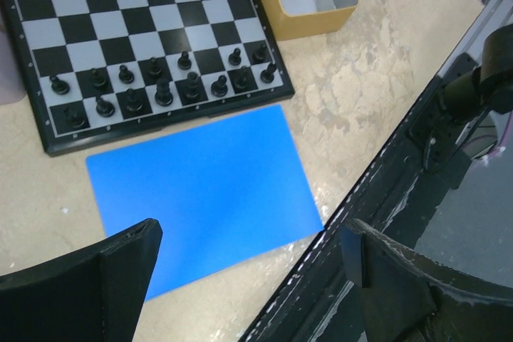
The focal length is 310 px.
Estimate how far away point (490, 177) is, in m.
0.462
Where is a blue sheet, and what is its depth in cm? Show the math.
Pixel: (211, 178)
Endpoints: (106, 232), (300, 163)
Apparent size = √((300 - 106)² + (232 - 163)²) = 206 px
Real size ≈ 22.3 cm
Depth = focal length × real size / apparent size = 310 × 22.3 / 206 = 33.6 cm
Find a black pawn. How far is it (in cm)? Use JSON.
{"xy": [60, 88], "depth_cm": 30.4}
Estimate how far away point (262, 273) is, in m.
0.348
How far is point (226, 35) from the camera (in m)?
0.372
